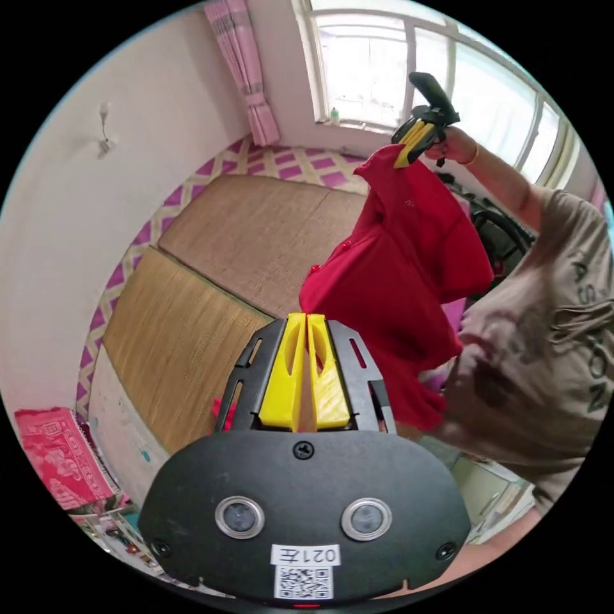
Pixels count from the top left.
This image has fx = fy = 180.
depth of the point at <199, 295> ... 942 mm
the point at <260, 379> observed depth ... 76 mm
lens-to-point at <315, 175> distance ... 1237 mm
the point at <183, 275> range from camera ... 1016 mm
